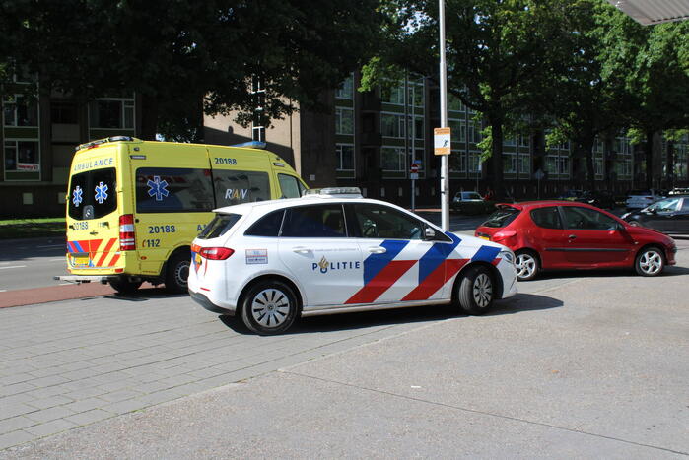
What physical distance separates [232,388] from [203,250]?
8.24 ft

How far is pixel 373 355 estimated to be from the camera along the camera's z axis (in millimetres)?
6320

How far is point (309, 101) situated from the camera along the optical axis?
26.3 meters

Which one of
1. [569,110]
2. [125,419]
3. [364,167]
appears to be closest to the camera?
[125,419]

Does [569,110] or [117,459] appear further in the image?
[569,110]

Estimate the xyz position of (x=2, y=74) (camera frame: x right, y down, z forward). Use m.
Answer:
(-13.55, -6.17, 25.78)

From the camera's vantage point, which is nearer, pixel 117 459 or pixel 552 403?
pixel 117 459

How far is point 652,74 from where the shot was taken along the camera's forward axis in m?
32.1

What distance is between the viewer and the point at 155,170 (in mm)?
10352

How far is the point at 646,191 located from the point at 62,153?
38.5 metres

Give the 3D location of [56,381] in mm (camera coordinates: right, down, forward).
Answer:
(-2490, 1313, 5629)

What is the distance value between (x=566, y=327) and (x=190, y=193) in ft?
20.8

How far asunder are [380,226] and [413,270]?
2.23 feet

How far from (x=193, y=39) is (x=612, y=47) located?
2260 centimetres

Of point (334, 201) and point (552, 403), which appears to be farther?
point (334, 201)

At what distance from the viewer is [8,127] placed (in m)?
40.7

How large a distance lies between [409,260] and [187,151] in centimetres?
477

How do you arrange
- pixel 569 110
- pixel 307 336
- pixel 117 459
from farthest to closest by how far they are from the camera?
pixel 569 110
pixel 307 336
pixel 117 459

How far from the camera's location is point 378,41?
91.1 ft

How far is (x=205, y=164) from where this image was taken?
36.2ft

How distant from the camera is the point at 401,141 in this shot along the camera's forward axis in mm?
58281

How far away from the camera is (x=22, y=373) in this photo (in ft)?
19.3

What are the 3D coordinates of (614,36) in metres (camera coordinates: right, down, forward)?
(13.98, -10.00, 33.69)
